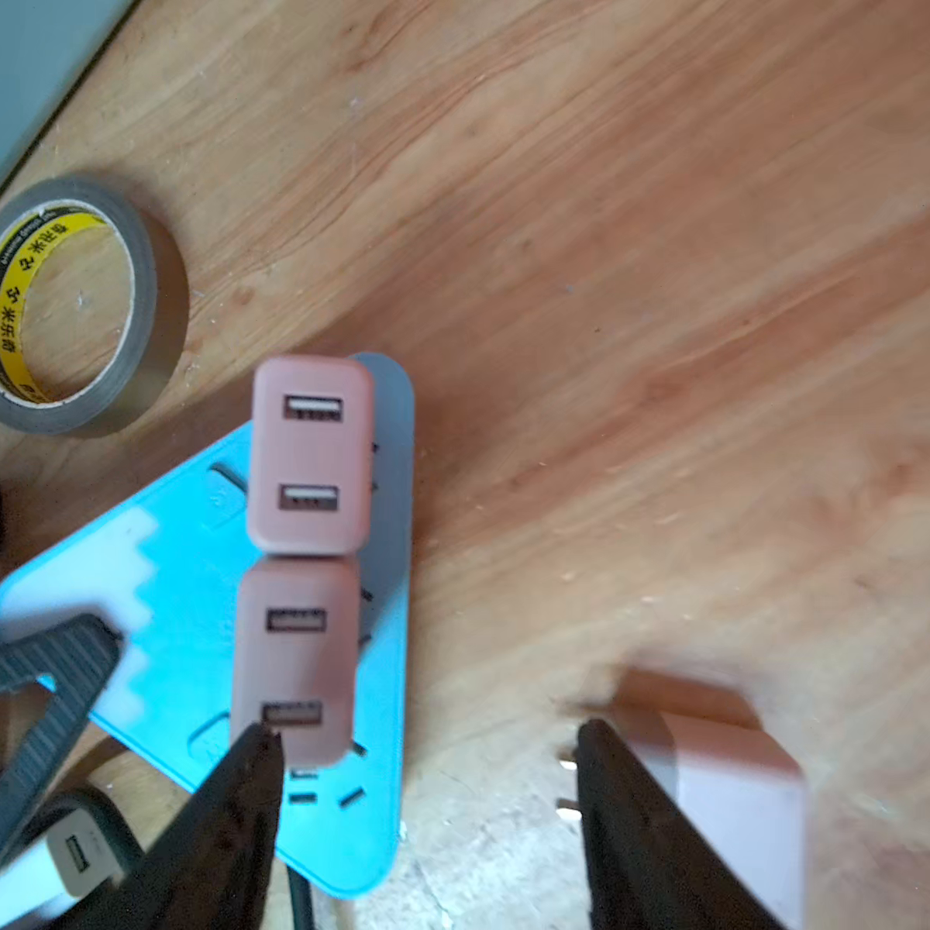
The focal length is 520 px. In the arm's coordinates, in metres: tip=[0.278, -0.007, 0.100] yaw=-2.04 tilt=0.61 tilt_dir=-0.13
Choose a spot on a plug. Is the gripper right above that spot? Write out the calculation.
Plug: at (315, 395)
Going straight down, the gripper lands at: (486, 643)
Error right in the picture ~ -0.029 m
Error up in the picture ~ 0.065 m
Picture right, in the arm's axes = (cos(yaw), sin(yaw)) = (cos(-2.04), sin(-2.04)) = (-0.452, -0.892)
Picture up, in the arm's axes = (-sin(yaw), cos(yaw)) = (0.892, -0.452)
Move = error right * picture right + error up * picture up = -0.029 * (-0.452, -0.892) + 0.065 * (0.892, -0.452) = (0.071, -0.004) m
New position = tip + move = (0.278, -0.007) + (0.071, -0.004) = (0.349, -0.011) m
Distance to move = sqrt(0.071**2 + (-0.004)**2) = 0.071 m
Lined up (within 0.02 m)? 0.071 >= 0.02, so no
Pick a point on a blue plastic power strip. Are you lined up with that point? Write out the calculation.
Blue plastic power strip: at (155, 566)
Going straight down, the gripper lands at: (486, 643)
Error right in the picture ~ -0.086 m
Error up in the picture ~ 0.026 m
Picture right, in the arm's axes = (cos(yaw), sin(yaw)) = (cos(-2.04), sin(-2.04)) = (-0.452, -0.892)
Picture up, in the arm's axes = (-sin(yaw), cos(yaw)) = (0.892, -0.452)
Move = error right * picture right + error up * picture up = -0.086 * (-0.452, -0.892) + 0.026 * (0.892, -0.452) = (0.062, 0.065) m
New position = tip + move = (0.278, -0.007) + (0.062, 0.065) = (0.340, 0.058) m
Distance to move = sqrt(0.062**2 + 0.065**2) = 0.090 m
Lined up (within 0.02 m)? 0.090 >= 0.02, so no
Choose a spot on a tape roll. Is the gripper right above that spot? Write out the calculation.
Tape roll: at (62, 208)
Going straight down, the gripper lands at: (486, 643)
Error right in the picture ~ -0.169 m
Error up in the picture ~ 0.154 m
Picture right, in the arm's axes = (cos(yaw), sin(yaw)) = (cos(-2.04), sin(-2.04)) = (-0.452, -0.892)
Picture up, in the arm's axes = (-sin(yaw), cos(yaw)) = (0.892, -0.452)
Move = error right * picture right + error up * picture up = -0.169 * (-0.452, -0.892) + 0.154 * (0.892, -0.452) = (0.214, 0.081) m
New position = tip + move = (0.278, -0.007) + (0.214, 0.081) = (0.492, 0.074) m
Distance to move = sqrt(0.214**2 + 0.081**2) = 0.229 m
Lined up (within 0.02 m)? 0.229 >= 0.02, so no
